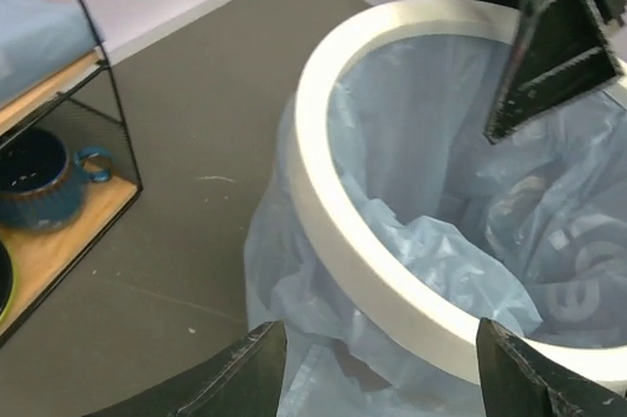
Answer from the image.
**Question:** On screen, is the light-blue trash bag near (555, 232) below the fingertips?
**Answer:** No

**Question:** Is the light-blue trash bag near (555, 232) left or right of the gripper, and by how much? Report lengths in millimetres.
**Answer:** 126 millimetres to the right

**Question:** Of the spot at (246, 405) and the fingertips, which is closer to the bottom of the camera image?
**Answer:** The spot at (246, 405)

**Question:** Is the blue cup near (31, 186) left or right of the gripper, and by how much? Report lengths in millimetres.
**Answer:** 284 millimetres to the left

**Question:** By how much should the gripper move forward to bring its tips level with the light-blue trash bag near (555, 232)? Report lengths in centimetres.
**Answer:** About 16 centimetres

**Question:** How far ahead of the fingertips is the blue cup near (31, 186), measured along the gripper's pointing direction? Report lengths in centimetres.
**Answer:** About 22 centimetres

